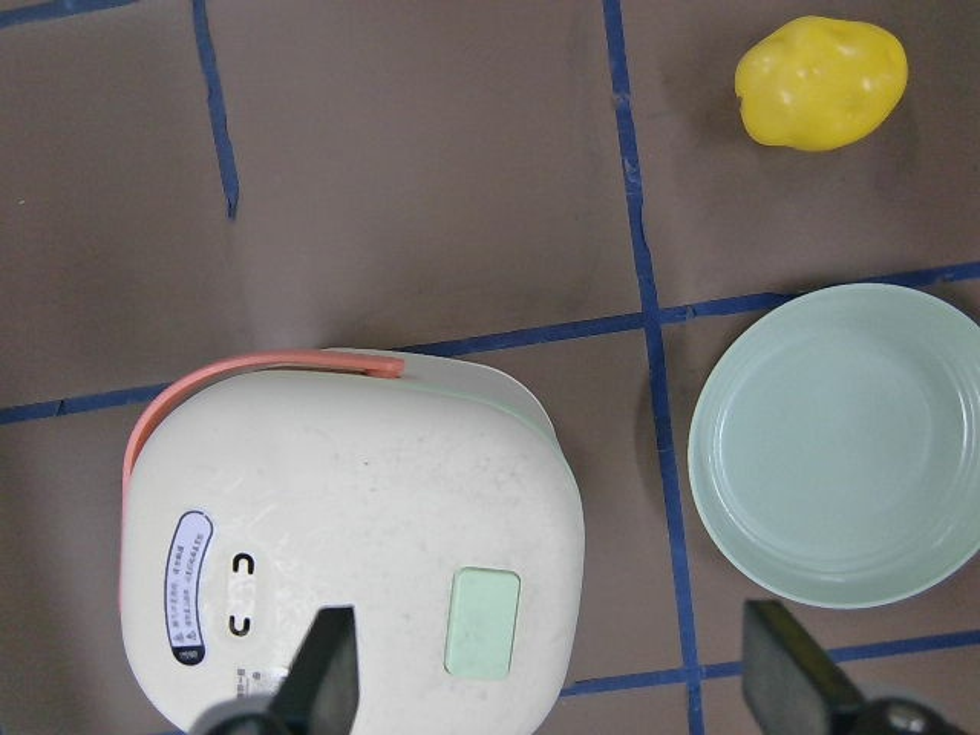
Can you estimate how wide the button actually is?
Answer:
2.6 centimeters
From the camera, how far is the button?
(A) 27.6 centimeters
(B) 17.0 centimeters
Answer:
(A)
